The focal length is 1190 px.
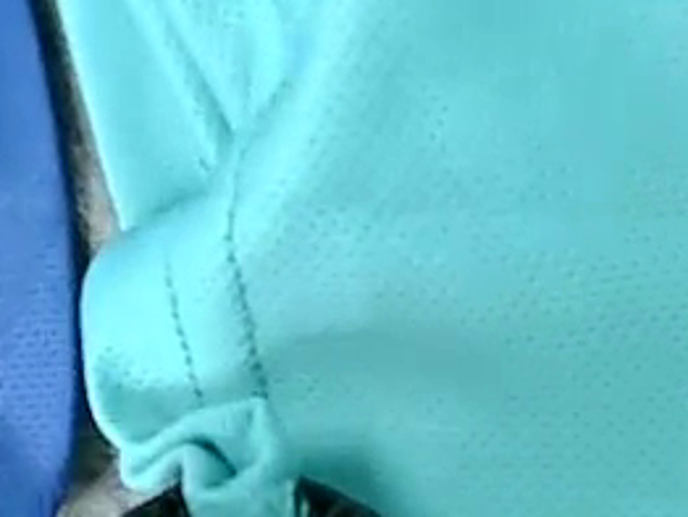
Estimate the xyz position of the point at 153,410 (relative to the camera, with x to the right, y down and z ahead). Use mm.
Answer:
(-21, 17, 130)

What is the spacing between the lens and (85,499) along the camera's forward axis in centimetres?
14.4

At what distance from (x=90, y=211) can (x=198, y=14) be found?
2.7cm

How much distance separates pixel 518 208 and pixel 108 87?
48 millimetres

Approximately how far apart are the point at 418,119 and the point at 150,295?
3.4cm

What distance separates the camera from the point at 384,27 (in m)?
0.122

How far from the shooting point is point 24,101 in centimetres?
13.6

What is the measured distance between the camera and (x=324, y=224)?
0.125 meters

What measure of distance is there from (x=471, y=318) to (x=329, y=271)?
1.6cm

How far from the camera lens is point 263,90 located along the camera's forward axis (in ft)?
0.428

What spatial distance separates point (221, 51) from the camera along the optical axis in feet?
0.429

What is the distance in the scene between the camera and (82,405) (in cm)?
14.0

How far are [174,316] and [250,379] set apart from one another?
11 mm

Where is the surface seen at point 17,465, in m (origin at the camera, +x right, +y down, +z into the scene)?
(-0.038, 0.024, 0.136)

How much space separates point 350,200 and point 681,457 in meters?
0.044

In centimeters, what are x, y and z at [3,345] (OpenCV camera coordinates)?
(-4.0, 1.0, 13.8)

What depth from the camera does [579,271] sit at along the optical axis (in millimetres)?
124

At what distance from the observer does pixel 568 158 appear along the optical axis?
0.124m
